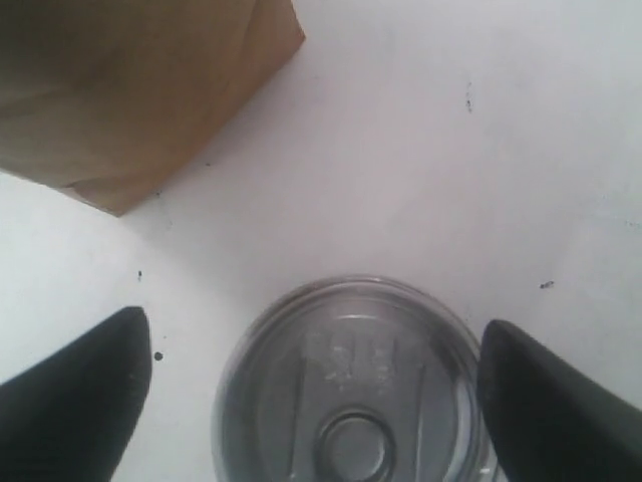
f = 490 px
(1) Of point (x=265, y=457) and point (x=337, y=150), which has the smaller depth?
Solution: point (x=265, y=457)
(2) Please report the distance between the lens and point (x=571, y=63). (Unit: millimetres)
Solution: 251
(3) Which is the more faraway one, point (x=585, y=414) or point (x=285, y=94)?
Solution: point (x=285, y=94)
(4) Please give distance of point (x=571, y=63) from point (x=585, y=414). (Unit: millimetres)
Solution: 219
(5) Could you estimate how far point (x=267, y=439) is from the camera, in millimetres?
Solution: 215
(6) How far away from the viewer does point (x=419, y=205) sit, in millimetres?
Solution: 246
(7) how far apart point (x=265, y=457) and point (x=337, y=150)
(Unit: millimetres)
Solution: 146
